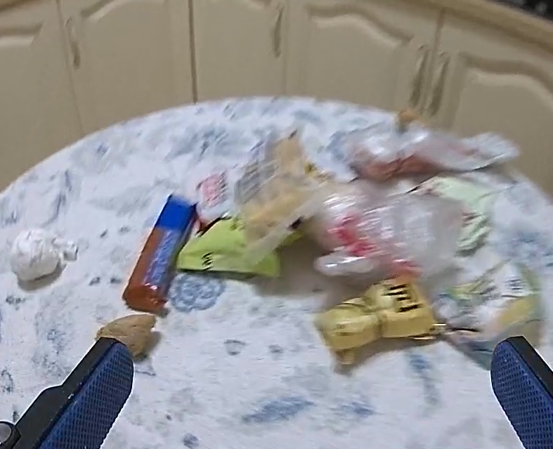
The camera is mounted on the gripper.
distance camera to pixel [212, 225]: 295 millimetres
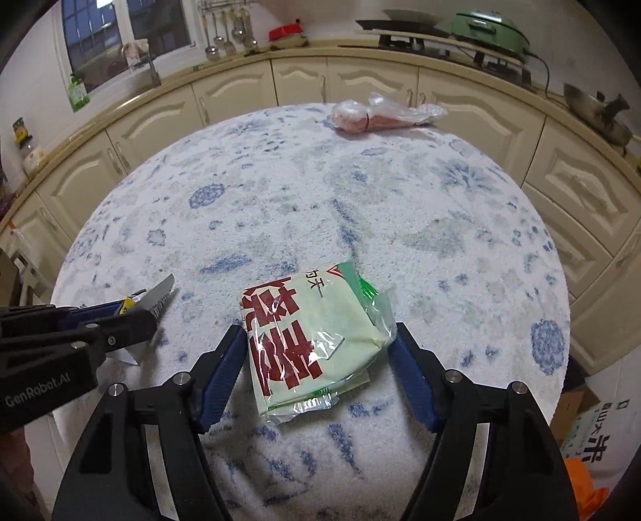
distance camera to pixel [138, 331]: 102 millimetres
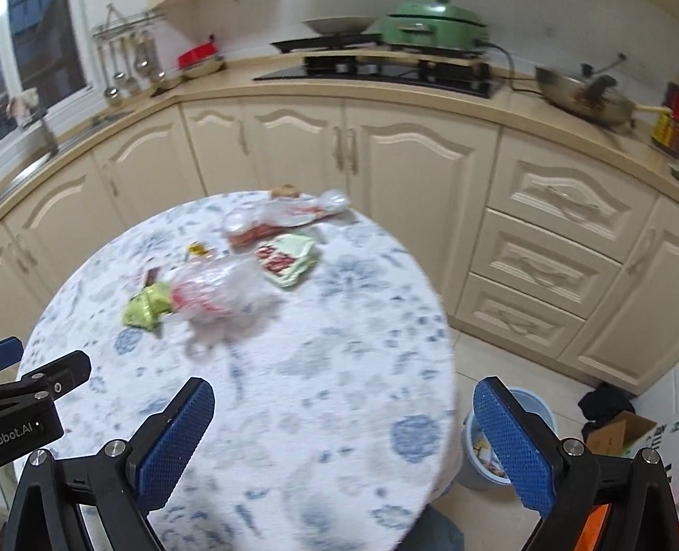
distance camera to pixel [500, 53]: 796 millimetres
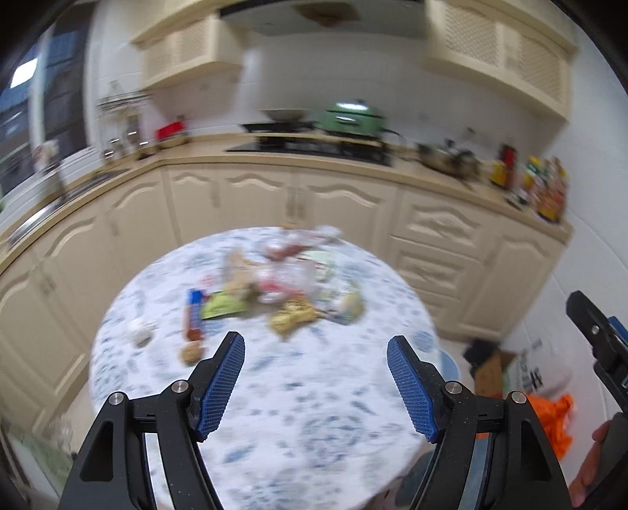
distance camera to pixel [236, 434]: 207 millimetres
